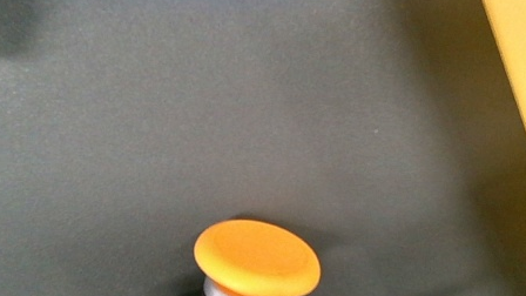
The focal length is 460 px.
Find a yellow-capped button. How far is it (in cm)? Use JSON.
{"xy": [257, 261], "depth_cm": 13.7}
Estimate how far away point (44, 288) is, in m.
0.16
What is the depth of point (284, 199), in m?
0.16
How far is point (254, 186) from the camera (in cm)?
15.4
